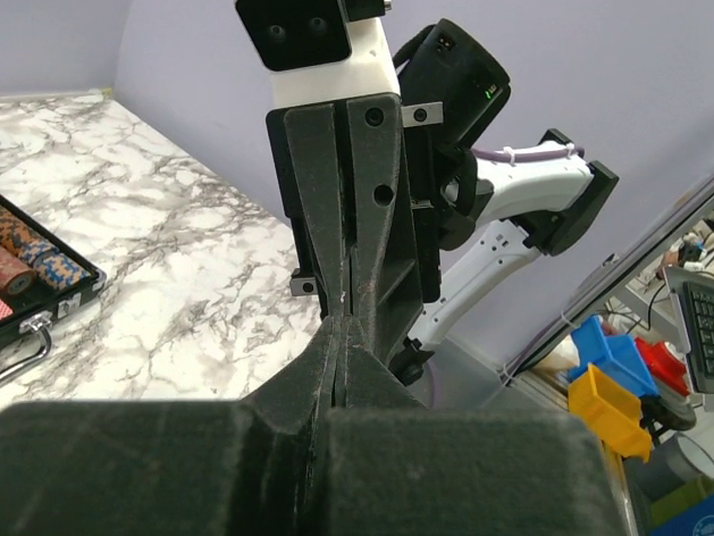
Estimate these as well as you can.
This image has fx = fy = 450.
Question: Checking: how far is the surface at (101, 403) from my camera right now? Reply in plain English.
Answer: 34 millimeters.

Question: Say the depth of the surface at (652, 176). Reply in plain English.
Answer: 697 millimeters or so.

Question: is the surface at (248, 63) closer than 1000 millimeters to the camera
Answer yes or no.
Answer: yes

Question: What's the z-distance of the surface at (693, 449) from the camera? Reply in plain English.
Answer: About 2282 millimeters from the camera.

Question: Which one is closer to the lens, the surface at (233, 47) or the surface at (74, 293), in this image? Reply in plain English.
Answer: Pretty sure it's the surface at (74, 293).

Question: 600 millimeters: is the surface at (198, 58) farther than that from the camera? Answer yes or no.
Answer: yes

